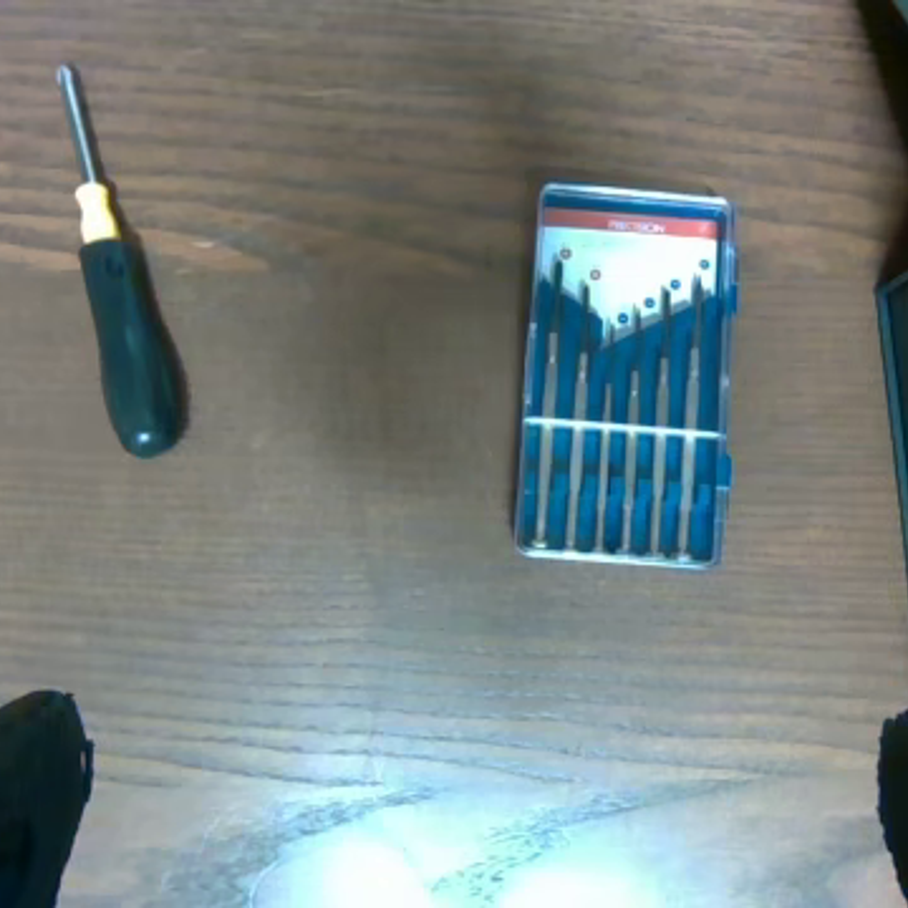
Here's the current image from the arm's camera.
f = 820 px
<question>Left or right: where is the screwdriver relative to the jaws?</question>
<answer>left</answer>
<question>From the tips of the fingers, how far forward along the approach axis is the screwdriver? Answer in centimetres.</question>
<answer>18.0</answer>
